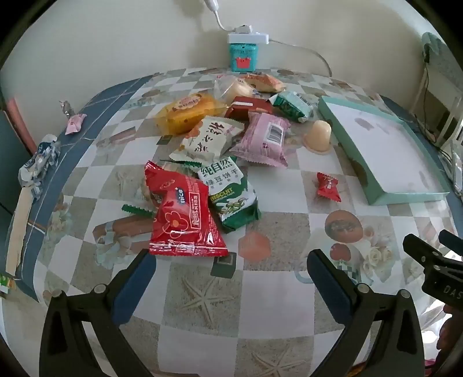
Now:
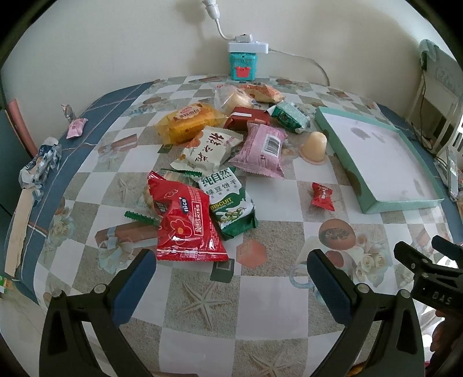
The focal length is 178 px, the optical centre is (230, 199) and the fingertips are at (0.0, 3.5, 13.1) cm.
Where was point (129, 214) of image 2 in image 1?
[127, 207]
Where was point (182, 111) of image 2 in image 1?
[181, 101]
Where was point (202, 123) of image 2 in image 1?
[201, 113]
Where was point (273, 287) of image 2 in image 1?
[277, 282]
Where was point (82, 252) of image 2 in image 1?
[80, 248]
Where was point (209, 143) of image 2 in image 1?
[208, 132]
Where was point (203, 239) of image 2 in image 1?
[201, 232]
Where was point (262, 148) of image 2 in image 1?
[264, 137]
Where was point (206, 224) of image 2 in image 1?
[204, 216]
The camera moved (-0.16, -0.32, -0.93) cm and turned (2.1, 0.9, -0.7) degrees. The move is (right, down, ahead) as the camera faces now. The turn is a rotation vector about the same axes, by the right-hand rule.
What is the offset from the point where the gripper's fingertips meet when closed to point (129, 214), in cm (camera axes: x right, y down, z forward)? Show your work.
Same point in image 1: (127, 207)
Lens distortion: too large to triangulate
Depth by eye: about 17.8 cm
Right of the camera: about -11.5 cm
Down from the camera: about 1.7 cm
From the fingertips = (right, down, depth) - fingertips = (-11.5, 1.7, 17.8) - (0.0, 3.5, 13.1) = (-11.5, -1.8, 4.7) cm
Between the fingers? no
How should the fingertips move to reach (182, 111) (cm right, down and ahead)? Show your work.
Same point in image 1: (181, 101)
Lens distortion: too large to triangulate
Depth by eye: about 25.0 cm
Right of the camera: about -7.7 cm
Down from the camera: about -13.9 cm
From the fingertips = (right, down, depth) - fingertips = (-7.7, -13.9, 25.0) - (0.0, 3.5, 13.1) = (-7.7, -17.4, 11.9) cm
Between the fingers? no
